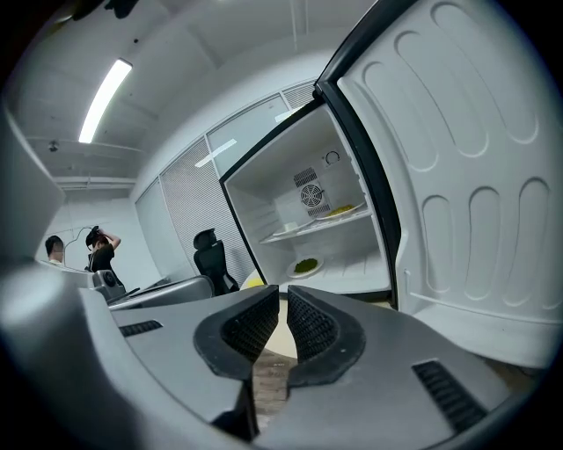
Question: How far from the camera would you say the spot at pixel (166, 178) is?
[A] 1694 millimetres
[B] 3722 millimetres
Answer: A

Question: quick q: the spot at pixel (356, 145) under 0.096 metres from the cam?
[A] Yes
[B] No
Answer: B

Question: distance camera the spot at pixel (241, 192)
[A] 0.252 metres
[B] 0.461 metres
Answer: B

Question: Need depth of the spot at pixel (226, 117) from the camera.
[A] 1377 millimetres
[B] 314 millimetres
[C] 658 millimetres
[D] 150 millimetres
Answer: A

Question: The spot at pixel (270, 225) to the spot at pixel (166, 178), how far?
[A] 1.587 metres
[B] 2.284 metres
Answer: B

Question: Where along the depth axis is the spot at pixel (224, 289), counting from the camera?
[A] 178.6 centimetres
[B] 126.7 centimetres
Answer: B

